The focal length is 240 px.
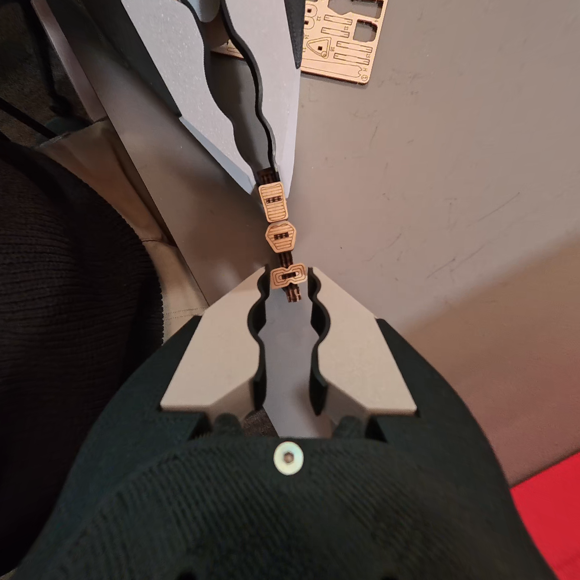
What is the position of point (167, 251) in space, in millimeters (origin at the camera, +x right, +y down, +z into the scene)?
(-138, -44, 273)

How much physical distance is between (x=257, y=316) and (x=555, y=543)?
8.56 inches

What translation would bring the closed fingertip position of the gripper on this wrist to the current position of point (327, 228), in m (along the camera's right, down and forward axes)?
(0.029, -0.034, 0.038)

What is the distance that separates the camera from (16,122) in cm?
90.8

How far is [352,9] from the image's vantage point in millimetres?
192

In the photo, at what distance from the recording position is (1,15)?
90.8 centimetres

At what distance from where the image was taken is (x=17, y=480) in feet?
0.52

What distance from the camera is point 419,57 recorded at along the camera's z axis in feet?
0.63

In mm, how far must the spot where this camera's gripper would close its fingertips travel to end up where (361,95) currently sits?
155

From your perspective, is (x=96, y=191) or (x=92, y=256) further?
(x=96, y=191)

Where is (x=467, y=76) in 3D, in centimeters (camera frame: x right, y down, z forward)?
(13.8, -16.6, 19.0)

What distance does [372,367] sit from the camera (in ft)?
0.24

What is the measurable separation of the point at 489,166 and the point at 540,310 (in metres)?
0.12

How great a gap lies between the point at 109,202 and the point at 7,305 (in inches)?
6.43

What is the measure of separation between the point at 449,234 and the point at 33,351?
30.2cm

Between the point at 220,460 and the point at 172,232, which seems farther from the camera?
the point at 172,232

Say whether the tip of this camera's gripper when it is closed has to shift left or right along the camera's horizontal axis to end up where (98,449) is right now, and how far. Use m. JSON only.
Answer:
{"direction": "left", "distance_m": 0.043}

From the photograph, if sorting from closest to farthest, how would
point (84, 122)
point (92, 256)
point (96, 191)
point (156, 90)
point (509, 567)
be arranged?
point (509, 567) → point (156, 90) → point (92, 256) → point (96, 191) → point (84, 122)

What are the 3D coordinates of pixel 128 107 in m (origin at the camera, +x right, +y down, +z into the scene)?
(-0.129, -0.147, 0.195)

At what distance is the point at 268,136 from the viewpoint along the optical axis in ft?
0.46

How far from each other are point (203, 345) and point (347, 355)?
0.05 meters

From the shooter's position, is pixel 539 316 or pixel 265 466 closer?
pixel 265 466

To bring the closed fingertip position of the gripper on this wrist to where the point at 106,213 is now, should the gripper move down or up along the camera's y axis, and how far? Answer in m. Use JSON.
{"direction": "up", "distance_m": 0.060}

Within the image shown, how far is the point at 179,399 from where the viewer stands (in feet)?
0.21

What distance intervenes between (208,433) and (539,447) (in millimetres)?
253

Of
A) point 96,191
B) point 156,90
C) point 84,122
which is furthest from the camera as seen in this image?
point 84,122

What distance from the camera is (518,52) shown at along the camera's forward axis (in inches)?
7.43
